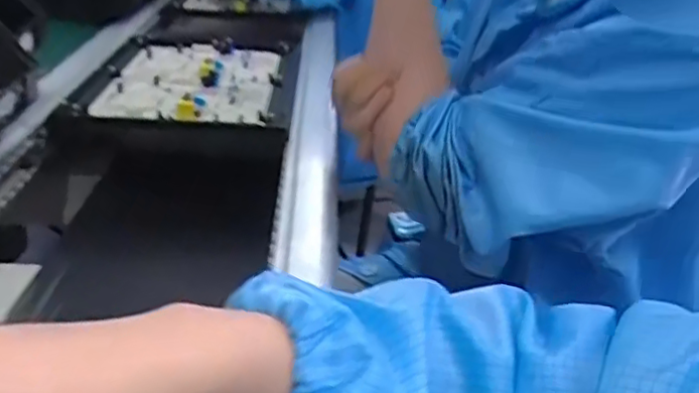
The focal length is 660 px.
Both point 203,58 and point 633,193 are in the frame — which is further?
point 203,58

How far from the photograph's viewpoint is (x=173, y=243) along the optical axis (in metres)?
0.85

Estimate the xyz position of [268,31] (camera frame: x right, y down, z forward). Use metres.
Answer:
(-0.151, -0.308, 1.225)

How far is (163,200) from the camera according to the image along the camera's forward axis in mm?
809

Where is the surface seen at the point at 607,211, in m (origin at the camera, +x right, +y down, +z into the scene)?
(0.178, 0.010, 0.452)

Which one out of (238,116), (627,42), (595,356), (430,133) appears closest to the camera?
(595,356)

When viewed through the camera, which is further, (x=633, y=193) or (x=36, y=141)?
(x=36, y=141)

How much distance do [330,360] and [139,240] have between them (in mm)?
642

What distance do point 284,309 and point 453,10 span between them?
0.62 metres

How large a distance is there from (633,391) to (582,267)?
288mm

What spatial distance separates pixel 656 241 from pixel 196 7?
37.90 inches

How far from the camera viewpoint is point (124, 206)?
829 mm

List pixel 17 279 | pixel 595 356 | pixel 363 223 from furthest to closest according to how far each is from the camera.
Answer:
pixel 363 223, pixel 17 279, pixel 595 356

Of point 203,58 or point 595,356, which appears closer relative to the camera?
point 595,356

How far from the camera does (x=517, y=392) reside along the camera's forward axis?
0.995 feet

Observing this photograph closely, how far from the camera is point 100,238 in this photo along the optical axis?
2.821 ft

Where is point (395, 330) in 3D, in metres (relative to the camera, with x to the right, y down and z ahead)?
(0.020, 0.059, 0.292)

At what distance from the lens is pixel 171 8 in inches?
45.63

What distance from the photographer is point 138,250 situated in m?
0.86

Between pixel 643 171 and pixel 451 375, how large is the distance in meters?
0.23

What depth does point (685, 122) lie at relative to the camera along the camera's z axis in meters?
0.43

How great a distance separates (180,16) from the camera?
1.21 metres

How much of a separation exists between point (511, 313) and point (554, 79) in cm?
19.6
